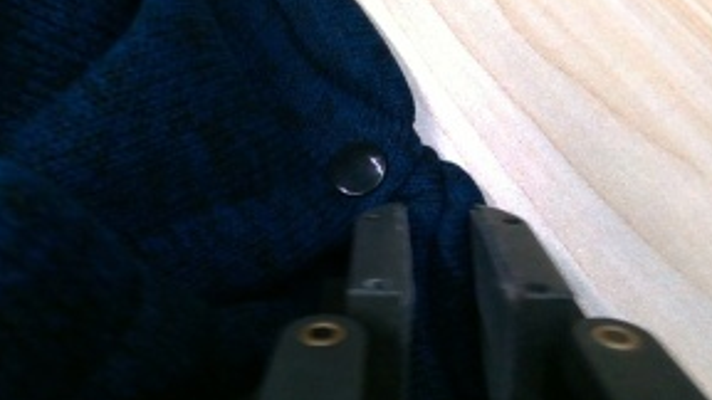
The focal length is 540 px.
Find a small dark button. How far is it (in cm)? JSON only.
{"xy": [359, 164], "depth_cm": 10.4}
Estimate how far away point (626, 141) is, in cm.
12.5
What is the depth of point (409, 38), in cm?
13.6
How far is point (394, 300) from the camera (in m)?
0.073
